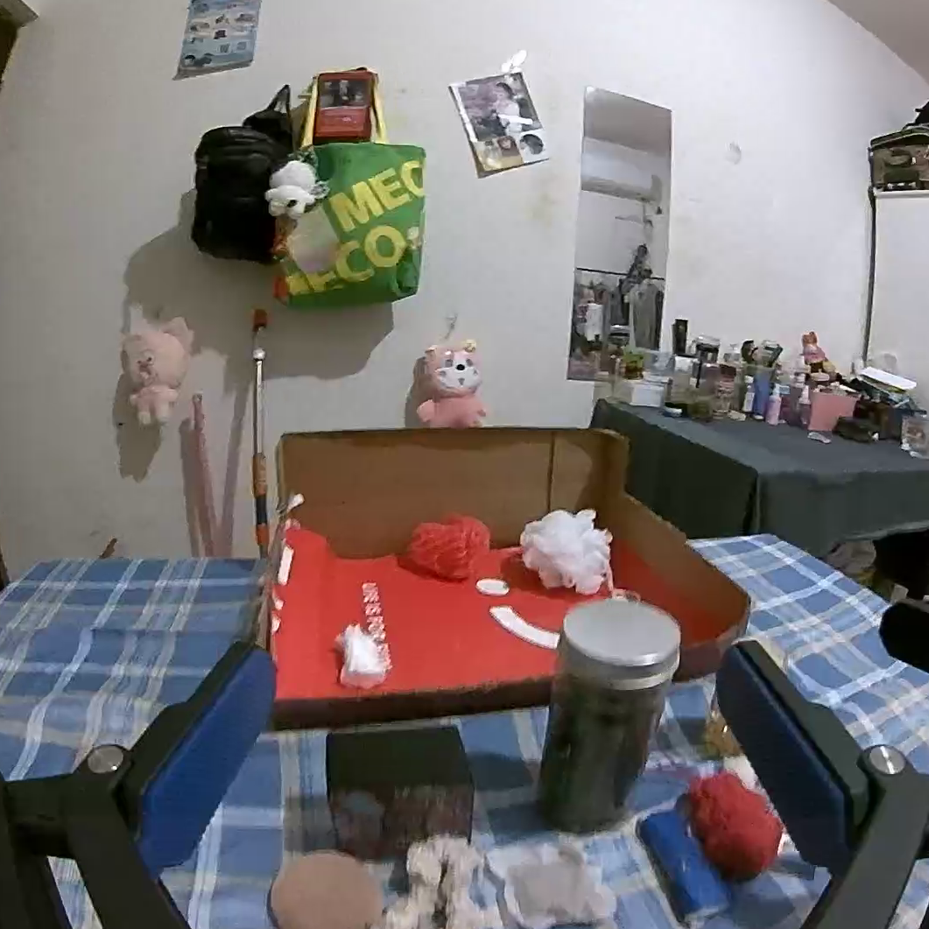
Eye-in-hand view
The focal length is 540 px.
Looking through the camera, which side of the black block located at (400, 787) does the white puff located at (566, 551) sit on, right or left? right
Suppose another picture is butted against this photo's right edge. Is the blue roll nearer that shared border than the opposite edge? yes
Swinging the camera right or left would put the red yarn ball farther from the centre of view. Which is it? left
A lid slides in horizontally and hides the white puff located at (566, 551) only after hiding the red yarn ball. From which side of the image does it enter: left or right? right
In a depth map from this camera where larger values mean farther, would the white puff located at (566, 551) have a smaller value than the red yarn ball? no
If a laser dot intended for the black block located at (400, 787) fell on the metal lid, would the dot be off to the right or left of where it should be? right
